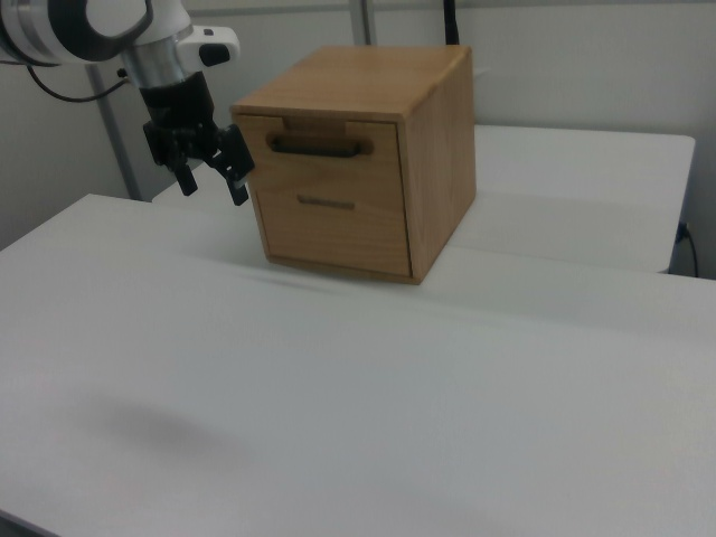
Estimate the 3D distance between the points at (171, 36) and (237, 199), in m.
0.21
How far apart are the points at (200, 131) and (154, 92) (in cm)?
6.6
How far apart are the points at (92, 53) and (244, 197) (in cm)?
25.5
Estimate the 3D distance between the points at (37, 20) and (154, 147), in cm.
25.3
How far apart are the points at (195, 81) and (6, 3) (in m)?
0.20
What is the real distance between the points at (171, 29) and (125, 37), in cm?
7.0
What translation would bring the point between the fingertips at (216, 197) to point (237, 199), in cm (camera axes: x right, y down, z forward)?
3.4, 0.7, -3.6
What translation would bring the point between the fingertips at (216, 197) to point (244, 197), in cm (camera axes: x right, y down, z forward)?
4.3, 0.4, -3.7
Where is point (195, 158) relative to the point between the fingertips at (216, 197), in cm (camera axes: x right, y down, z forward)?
-1.7, -4.3, -4.6
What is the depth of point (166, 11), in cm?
71.6
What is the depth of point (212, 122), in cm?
80.2
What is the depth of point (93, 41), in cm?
64.0
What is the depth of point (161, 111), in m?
0.77
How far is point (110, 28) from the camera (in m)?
0.65
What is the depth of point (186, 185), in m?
0.89
